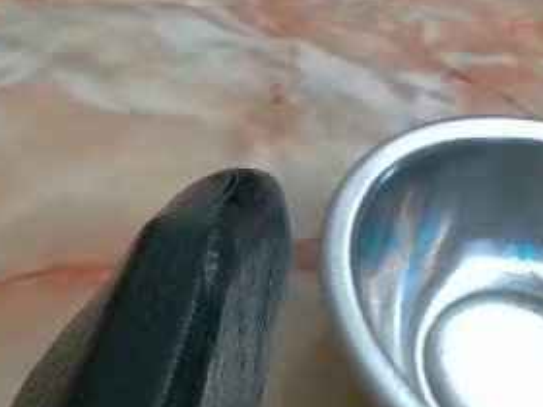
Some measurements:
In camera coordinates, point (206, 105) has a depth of 28.5cm.
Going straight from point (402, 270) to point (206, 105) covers 11.0cm.
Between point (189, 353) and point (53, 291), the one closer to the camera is point (189, 353).
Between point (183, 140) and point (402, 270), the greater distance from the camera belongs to point (183, 140).
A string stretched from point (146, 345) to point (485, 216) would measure 16.7cm.
